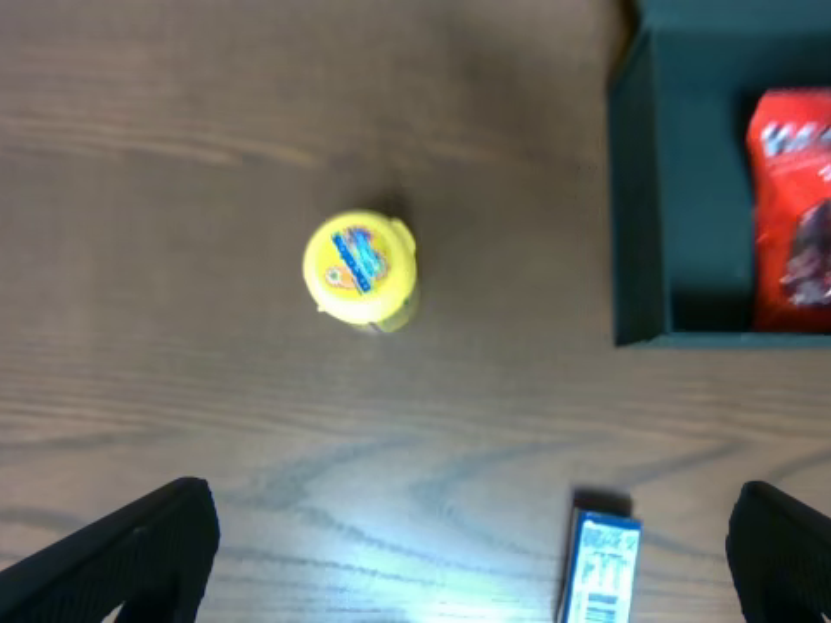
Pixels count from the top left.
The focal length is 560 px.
[request] For the yellow round-lidded tub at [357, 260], what's the left/right correction for the gripper (millimetres)? A rough figure will do. Count right as positive.
[reply] -54
